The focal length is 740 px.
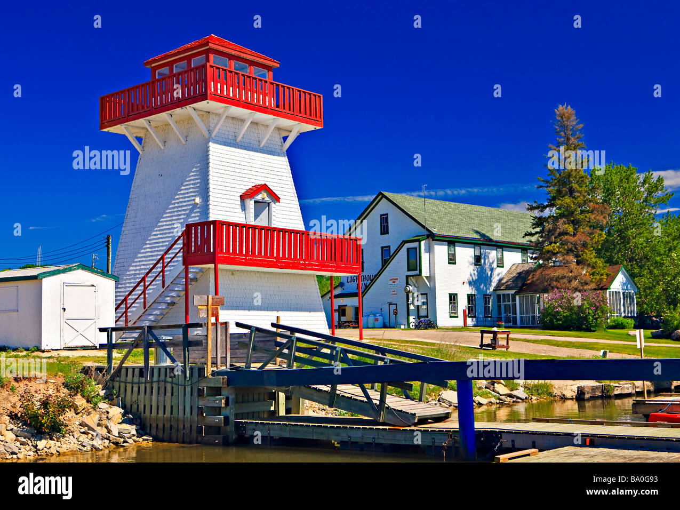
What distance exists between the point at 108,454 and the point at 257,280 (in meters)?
11.7

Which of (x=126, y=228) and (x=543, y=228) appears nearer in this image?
(x=126, y=228)

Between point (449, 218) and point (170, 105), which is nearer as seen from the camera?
point (170, 105)

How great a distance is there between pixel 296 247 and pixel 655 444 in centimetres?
1691

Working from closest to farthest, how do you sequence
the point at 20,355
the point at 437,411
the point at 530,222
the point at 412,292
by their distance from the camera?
the point at 437,411, the point at 20,355, the point at 412,292, the point at 530,222

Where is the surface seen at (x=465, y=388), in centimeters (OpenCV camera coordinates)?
(235, 250, 1383)

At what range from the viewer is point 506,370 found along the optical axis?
41.2 ft

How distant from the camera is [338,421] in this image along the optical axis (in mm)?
17812

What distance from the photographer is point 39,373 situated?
1909cm

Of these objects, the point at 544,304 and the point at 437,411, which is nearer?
the point at 437,411

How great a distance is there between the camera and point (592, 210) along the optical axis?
52577 millimetres

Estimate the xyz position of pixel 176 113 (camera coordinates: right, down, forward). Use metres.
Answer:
(-6.30, -5.42, 28.34)

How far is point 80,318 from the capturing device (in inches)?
991

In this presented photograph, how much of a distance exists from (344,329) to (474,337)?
714cm

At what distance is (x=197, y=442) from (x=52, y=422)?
11.1 feet

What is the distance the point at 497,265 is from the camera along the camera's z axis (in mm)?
55874

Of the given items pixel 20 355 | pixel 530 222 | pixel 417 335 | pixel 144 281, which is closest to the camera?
pixel 20 355

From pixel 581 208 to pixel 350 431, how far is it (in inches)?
1614

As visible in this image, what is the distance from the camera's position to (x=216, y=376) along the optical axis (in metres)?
17.9

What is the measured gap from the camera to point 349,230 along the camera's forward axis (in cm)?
5825

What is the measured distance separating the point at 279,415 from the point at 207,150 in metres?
12.0

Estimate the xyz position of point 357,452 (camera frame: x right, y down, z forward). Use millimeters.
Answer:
(386, 4321, 16173)

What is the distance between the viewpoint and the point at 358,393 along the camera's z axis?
18.0 metres
